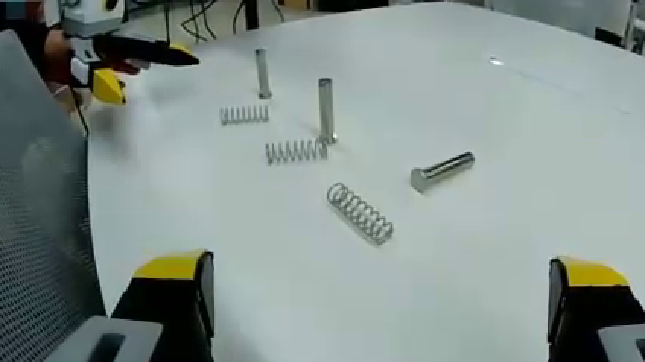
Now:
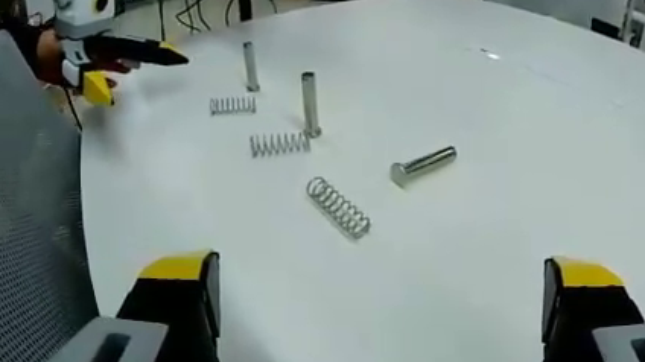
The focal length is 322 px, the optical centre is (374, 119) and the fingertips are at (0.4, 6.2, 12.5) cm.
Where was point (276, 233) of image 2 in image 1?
[294, 240]
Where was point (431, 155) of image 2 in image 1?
[448, 161]
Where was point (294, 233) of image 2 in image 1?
[314, 240]
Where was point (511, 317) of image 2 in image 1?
[526, 319]
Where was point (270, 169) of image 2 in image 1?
[284, 176]
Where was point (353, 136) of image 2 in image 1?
[368, 142]
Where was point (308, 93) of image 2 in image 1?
[325, 99]
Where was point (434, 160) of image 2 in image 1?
[452, 166]
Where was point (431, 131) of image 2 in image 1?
[446, 138]
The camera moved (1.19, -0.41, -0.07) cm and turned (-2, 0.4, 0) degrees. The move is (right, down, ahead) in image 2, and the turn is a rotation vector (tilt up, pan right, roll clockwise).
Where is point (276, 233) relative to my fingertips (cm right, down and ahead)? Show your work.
Match in image 1: (294, 240)
Lens distortion: too large to triangulate
Depth ≈ 19.2 cm
Right of the camera ≈ -6.4 cm
Down from the camera ≈ 7.4 cm
From the fingertips = (right, down, depth) - fingertips = (-6.4, 7.4, 19.2) - (0.4, 6.2, 12.5) = (-6.8, 1.2, 6.7) cm
Is that point where the fingertips would close? no
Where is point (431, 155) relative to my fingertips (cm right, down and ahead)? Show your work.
Match in image 1: (448, 161)
Lens distortion: too large to triangulate
Depth ≈ 25.4 cm
Right of the camera = (x - centre x) * depth / focal length = (431 - 374) * 25.4 / 322 = 4.5 cm
Down from the camera = (y - centre y) * depth / focal length = (155 - 119) * 25.4 / 322 = 2.8 cm
From the fingertips = (right, down, depth) - fingertips = (4.5, 2.8, 25.4) - (0.4, 6.2, 12.5) = (4.1, -3.4, 12.9) cm
Is that point where the fingertips would close? no
